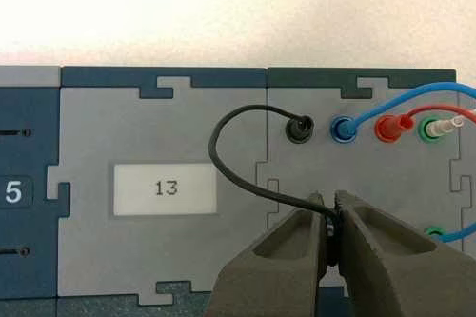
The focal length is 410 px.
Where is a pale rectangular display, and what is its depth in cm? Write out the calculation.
Pixel: (168, 188)
Endpoints: (114, 190), (215, 188)
Size in pixels = sqrt((215 - 114)^2 + (190 - 188)^2) = 101 px
Real size: about 4.8 cm
Depth = focal length * real size / size in pixels = 410 * 4.8 / 101 = 19.5 cm
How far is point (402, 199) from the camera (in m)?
0.210
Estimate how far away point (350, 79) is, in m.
0.212
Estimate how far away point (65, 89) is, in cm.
19.7
